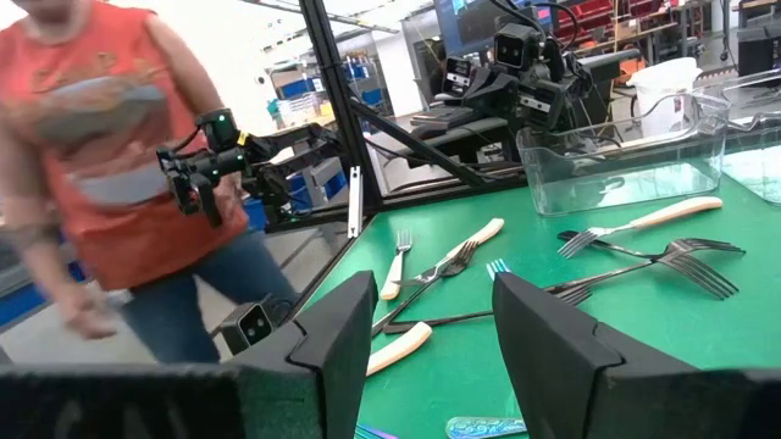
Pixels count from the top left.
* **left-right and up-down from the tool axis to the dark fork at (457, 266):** right by 3 in, down by 7 in
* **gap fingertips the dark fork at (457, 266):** 15 in
